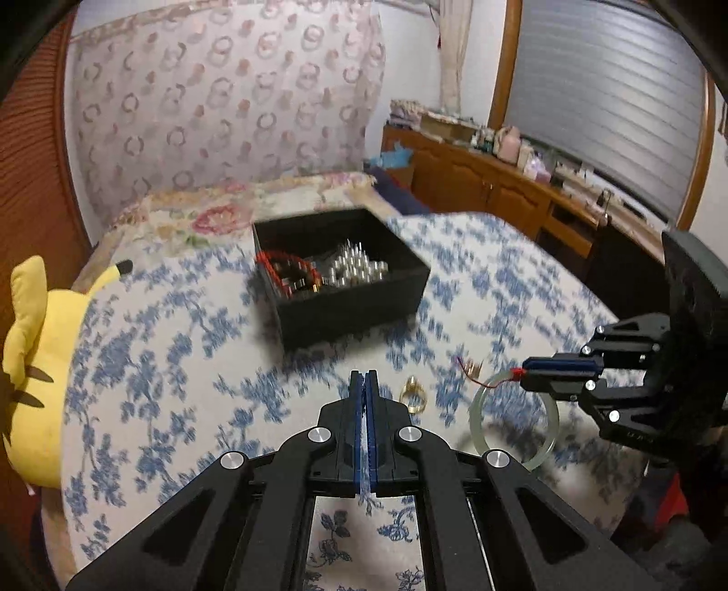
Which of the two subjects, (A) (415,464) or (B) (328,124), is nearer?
(A) (415,464)

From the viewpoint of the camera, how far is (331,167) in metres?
2.018

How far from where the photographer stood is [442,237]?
0.391 m

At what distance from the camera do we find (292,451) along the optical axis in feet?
0.231

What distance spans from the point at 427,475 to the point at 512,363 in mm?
211

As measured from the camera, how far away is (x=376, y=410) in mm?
94

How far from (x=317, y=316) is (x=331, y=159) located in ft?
7.035

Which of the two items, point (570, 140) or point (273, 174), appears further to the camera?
point (273, 174)

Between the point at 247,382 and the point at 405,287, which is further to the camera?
the point at 405,287

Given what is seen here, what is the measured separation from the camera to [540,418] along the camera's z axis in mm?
192

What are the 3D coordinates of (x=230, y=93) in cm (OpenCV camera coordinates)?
(-88.4, -143.2, 128.7)

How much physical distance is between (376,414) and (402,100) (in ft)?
8.262

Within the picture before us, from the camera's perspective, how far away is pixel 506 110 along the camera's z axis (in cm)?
144.4

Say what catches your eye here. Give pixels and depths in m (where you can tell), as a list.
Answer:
- wooden dresser [492,182]: 1.336 m
- patterned curtain [219,100]: 1.281 m
- pale green bangle [514,423]
- gold ring [414,396]
- black box [351,305]: 0.211 m
- red cord bracelet [282,268]

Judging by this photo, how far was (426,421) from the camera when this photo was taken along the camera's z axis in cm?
18.8

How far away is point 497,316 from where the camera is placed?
0.915 feet

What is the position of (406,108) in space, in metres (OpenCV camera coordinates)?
(0.338, -1.590, 1.781)

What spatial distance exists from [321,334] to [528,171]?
5.139 ft
